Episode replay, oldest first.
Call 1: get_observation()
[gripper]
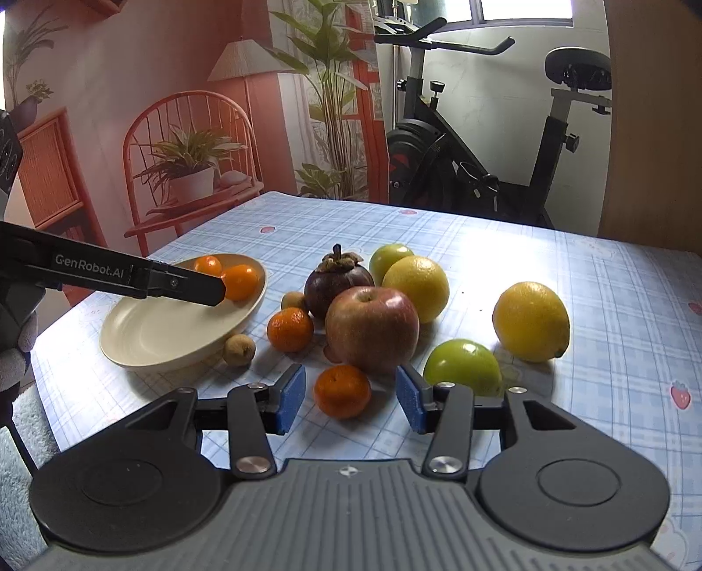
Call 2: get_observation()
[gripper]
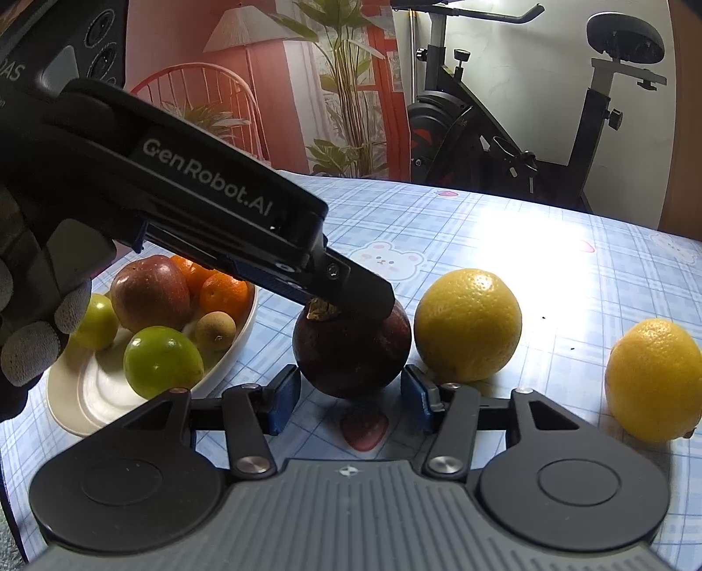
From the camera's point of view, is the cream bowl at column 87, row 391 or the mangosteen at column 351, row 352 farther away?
the cream bowl
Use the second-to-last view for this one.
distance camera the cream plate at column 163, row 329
309 millimeters
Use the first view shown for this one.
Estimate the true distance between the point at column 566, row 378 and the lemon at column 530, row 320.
59 millimeters
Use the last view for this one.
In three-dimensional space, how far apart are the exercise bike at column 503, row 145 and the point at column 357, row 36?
555 millimeters
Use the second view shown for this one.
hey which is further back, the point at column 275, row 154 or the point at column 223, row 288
the point at column 275, row 154
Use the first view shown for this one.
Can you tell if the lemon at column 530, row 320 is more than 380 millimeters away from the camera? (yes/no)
no
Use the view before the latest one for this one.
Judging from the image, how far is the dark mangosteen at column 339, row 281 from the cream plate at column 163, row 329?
202 millimeters
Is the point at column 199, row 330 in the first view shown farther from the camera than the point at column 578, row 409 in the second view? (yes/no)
yes
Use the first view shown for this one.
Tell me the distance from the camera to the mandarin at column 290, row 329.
251 millimeters
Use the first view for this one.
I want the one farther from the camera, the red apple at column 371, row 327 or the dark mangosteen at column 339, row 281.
the dark mangosteen
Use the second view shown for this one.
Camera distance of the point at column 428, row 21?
1051 millimeters
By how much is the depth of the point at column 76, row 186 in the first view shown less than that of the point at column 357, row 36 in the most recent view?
140 millimeters
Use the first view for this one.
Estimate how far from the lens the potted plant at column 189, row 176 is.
844 millimeters
